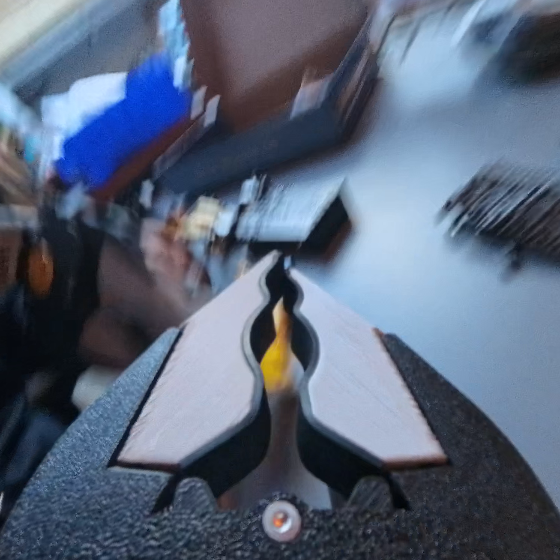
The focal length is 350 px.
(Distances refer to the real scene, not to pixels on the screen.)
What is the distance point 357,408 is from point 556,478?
0.320ft

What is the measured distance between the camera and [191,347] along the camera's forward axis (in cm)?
9.0

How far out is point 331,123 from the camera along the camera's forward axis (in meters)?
0.39

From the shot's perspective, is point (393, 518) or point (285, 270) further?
point (285, 270)

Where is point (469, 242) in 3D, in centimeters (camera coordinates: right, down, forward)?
(11.4, -2.2, 20.9)

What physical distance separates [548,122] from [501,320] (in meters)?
0.17

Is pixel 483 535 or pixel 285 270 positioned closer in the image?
pixel 483 535

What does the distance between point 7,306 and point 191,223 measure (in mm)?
202

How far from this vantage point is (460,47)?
42.8 centimetres

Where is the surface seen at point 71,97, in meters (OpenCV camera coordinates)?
(-0.479, -0.416, 0.827)

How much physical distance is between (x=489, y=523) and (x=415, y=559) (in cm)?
1.7

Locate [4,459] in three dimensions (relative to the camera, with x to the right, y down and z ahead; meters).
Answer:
(-0.212, 0.139, 0.259)

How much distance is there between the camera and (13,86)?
4.65 m

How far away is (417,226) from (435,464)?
0.21 meters

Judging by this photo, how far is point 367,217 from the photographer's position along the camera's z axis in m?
0.29

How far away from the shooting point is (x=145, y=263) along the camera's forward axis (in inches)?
7.38

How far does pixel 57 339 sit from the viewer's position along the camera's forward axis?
0.21 metres

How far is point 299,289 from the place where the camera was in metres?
0.12

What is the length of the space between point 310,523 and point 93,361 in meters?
0.18

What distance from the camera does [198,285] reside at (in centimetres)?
19.5
